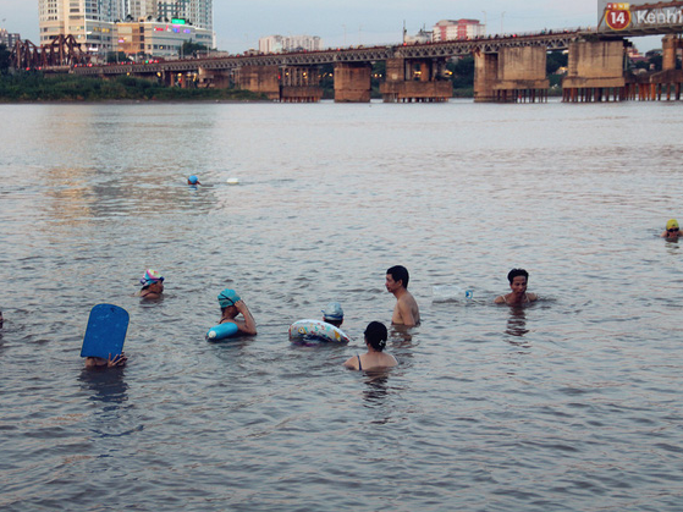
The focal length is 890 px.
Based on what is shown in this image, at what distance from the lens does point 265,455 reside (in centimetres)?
1001

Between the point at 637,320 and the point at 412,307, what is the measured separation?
4.03 metres

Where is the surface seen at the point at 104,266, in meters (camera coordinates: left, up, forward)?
(5.53, -0.26, 20.68)

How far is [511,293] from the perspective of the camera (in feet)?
55.3

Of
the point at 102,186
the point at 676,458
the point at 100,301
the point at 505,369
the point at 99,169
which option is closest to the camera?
the point at 676,458

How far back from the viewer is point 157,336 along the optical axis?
14842 millimetres

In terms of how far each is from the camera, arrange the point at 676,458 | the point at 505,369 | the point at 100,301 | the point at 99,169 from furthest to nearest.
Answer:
the point at 99,169
the point at 100,301
the point at 505,369
the point at 676,458

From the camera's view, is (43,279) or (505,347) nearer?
(505,347)

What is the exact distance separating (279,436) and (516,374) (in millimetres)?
4011

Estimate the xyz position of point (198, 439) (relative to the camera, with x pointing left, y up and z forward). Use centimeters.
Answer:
(169, -216, 1047)

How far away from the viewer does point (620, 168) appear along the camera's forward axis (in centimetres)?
4542

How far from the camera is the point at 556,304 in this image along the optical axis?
56.1 ft

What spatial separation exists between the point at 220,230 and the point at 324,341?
41.5 ft

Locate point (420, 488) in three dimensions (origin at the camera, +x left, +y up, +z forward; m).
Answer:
(-0.82, -2.40, 9.20)

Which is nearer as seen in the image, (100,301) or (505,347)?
(505,347)

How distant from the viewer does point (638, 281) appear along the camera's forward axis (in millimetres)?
18878

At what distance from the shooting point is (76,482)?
933 cm

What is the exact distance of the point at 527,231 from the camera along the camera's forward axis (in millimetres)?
25804

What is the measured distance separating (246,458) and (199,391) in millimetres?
2374

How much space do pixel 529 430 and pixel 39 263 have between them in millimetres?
14225

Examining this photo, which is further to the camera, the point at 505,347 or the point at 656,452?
the point at 505,347

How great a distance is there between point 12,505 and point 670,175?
37.9 metres

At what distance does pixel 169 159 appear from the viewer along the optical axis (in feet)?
173
